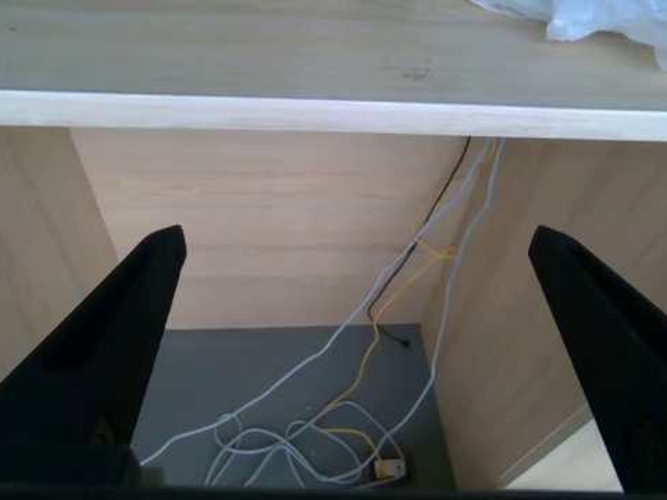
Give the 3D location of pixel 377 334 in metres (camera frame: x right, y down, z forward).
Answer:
(0.115, 0.225, 1.201)

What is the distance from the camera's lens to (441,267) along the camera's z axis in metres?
1.06

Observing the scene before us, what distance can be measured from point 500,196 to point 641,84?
0.54 meters

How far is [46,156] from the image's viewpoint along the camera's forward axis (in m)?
0.68

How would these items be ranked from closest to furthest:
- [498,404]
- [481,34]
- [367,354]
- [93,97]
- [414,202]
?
[93,97], [481,34], [498,404], [414,202], [367,354]

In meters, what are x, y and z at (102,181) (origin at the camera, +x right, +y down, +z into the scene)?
(-0.421, -0.124, 0.822)

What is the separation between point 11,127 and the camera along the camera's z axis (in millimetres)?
597

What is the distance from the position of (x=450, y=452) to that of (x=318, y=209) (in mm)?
626

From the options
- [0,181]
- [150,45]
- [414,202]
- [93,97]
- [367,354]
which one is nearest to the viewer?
[93,97]

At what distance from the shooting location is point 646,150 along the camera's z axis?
19.91 inches

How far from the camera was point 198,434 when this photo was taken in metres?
1.01

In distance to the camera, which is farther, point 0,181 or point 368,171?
point 368,171

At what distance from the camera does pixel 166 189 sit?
33.57 inches

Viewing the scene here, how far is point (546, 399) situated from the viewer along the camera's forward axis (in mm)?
679

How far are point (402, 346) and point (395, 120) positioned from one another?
1002 mm

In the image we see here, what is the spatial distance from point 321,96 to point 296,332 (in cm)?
100.4

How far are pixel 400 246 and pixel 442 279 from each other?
0.13 m

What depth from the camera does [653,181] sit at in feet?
1.63

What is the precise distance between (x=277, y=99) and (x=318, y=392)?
0.96 m

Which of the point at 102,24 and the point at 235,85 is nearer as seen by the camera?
the point at 235,85

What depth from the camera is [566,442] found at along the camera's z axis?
642mm

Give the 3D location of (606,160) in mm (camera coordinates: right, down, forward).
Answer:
(335, -110, 563)

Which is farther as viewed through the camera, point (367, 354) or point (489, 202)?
point (367, 354)
